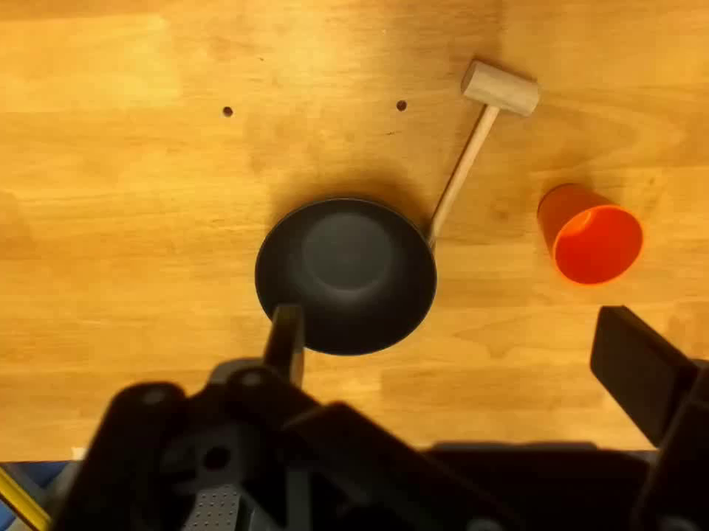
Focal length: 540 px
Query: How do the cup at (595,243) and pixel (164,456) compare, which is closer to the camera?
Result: pixel (164,456)
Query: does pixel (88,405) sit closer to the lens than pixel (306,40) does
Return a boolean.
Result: false
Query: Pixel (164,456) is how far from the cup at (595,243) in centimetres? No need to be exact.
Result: 51 cm
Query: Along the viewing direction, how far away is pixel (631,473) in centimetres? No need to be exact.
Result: 9 cm
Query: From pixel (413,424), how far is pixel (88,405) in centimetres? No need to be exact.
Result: 41 cm
